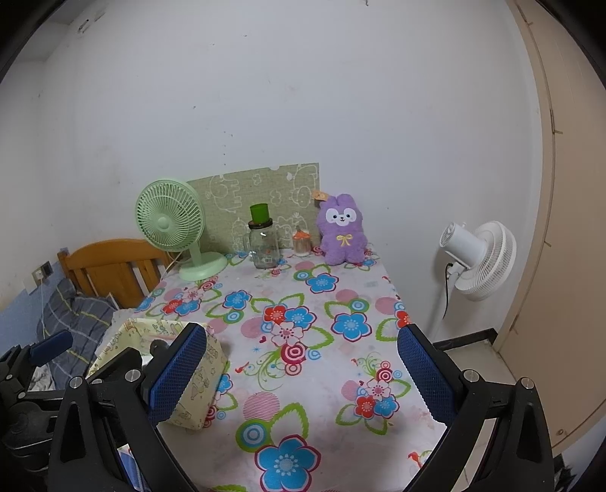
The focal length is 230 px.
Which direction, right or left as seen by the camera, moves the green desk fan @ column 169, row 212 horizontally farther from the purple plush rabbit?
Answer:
Left.
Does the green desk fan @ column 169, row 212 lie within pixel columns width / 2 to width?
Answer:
No.
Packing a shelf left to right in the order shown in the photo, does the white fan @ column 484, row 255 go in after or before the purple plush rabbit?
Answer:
After.
